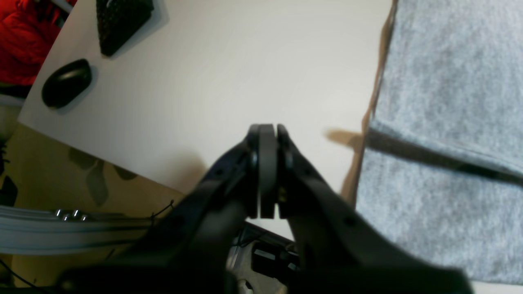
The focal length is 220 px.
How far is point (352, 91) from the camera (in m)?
0.207
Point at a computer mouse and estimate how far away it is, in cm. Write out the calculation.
Position in the image: (66, 83)
Endpoints: (56, 70), (77, 95)
Size in the image = √((77 − 56)² + (95 − 70)²) = 33 px
True size ≈ 6.3 cm
Distance from the camera = focal length × true size / size in the image = 220 × 6.3 / 33 = 42.0 cm
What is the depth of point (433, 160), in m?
0.166
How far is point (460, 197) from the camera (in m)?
0.153
